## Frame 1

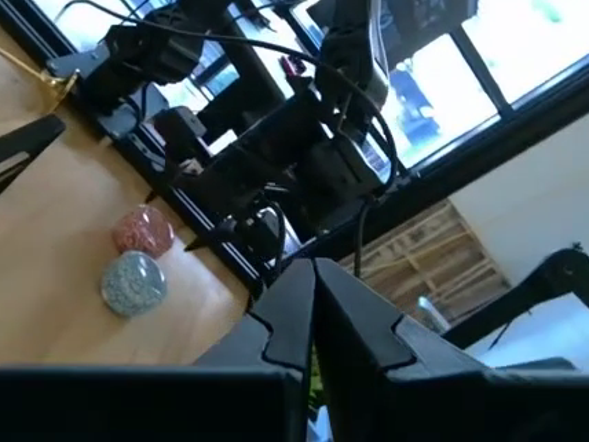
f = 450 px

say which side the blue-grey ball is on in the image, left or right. left
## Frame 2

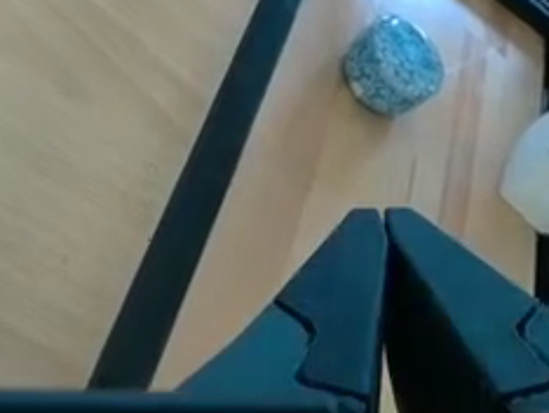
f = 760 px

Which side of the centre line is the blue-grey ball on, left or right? right
